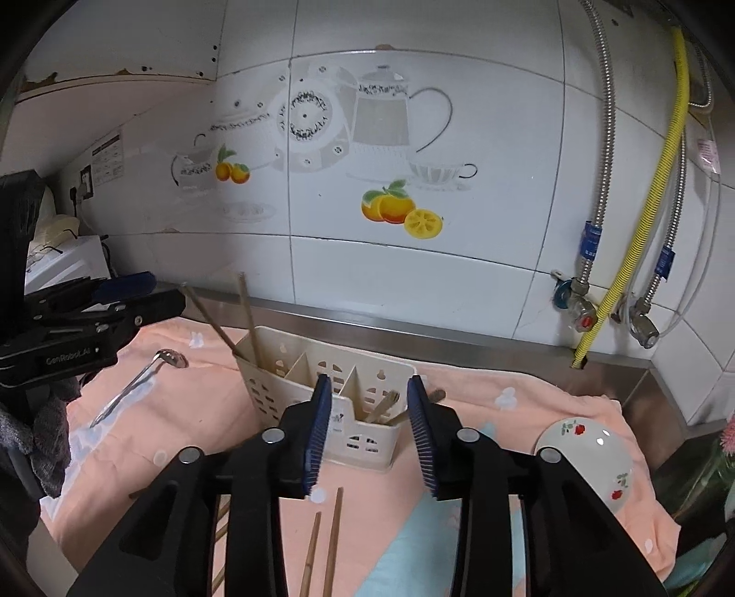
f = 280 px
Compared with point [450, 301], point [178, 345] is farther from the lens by 4.1 in.
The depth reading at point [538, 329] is 14.0 in.
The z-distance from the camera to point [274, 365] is 13.5 in.
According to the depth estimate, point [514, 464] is 2.6 in from the camera.
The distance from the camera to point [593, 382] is 13.4 in.
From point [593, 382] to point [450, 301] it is 11.5 in.
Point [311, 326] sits 16.1 in from the camera.
